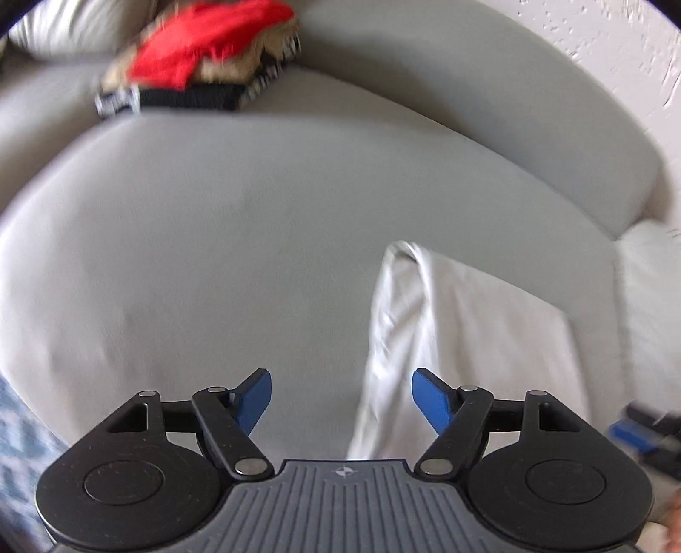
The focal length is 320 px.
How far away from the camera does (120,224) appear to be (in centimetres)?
20.0

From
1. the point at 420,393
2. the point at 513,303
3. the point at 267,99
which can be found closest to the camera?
the point at 420,393

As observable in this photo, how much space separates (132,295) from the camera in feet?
0.580

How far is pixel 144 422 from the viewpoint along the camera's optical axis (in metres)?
0.076

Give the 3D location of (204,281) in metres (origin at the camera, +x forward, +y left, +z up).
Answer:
(0.200, 0.096, 0.007)

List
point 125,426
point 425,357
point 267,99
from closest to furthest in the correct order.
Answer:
point 125,426, point 425,357, point 267,99

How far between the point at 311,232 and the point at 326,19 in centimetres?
44.1

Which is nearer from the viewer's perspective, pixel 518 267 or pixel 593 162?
pixel 518 267

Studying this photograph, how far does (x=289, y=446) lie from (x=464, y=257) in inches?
9.05

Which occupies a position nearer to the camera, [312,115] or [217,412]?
[217,412]

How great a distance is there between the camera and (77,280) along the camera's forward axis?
0.166m

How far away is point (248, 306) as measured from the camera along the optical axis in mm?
200

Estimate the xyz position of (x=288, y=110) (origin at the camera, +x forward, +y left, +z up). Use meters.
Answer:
(0.345, 0.072, 0.225)

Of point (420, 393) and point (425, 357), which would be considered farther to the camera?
point (425, 357)

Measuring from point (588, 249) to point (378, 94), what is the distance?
1.422 feet

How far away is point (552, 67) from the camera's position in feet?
1.156

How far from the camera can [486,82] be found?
403 millimetres

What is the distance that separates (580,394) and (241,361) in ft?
0.988

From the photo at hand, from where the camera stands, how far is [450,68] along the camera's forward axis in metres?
0.406

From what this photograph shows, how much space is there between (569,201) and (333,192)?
467 mm

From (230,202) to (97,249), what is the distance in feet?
0.384

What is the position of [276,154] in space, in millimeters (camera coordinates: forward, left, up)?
(293, 71, 138)

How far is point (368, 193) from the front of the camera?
297mm
